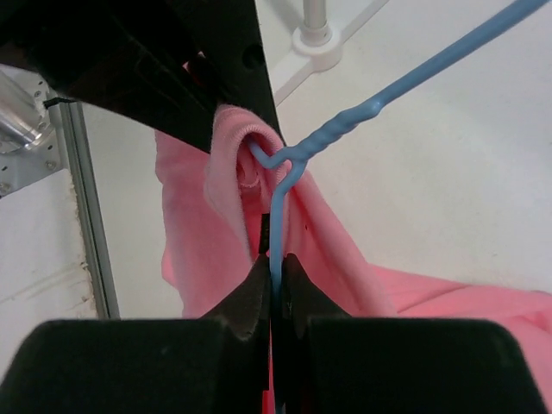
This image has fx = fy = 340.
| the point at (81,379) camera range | 3.1 cm |
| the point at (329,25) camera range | 37.8 cm |
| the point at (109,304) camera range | 32.8 cm |
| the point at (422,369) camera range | 3.1 cm |
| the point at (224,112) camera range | 11.5 cm |
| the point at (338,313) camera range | 8.2 cm |
